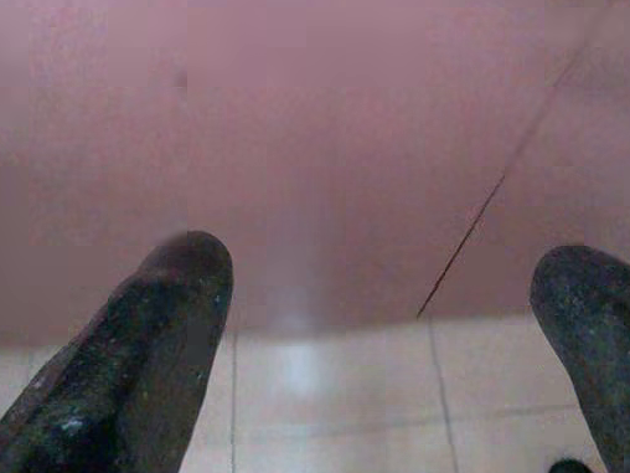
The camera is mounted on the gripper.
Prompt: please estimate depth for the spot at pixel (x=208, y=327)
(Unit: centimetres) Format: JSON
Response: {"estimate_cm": 8.8}

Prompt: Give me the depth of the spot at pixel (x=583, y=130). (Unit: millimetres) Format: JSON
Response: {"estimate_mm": 333}

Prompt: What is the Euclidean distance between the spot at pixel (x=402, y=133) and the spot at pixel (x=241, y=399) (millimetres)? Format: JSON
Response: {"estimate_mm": 508}

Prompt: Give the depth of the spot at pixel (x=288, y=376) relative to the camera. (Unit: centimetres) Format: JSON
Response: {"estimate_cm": 72.1}

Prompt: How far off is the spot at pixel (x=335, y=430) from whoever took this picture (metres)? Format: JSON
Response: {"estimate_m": 0.691}

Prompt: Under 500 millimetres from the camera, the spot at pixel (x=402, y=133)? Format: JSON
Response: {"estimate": true}

